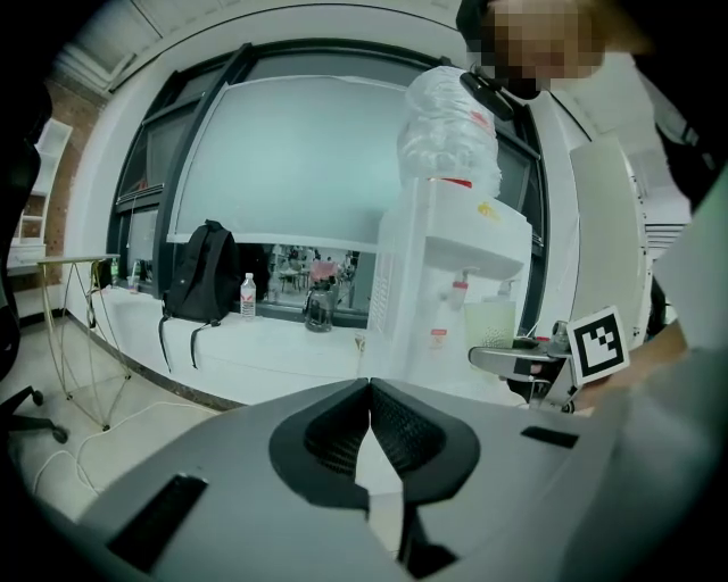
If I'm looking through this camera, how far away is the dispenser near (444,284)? I'd say 29.3 centimeters.
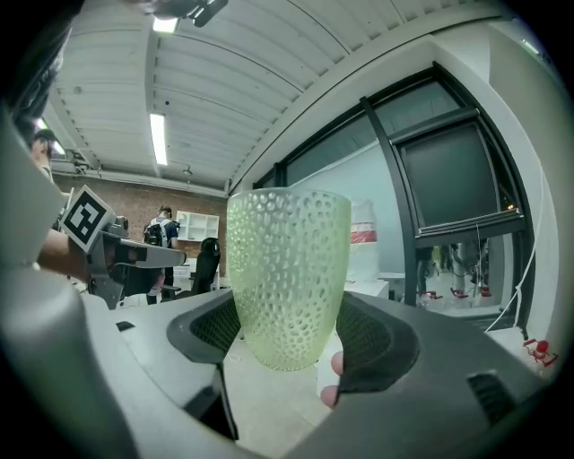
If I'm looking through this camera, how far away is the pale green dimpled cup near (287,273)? I'd say 5.9 centimeters.
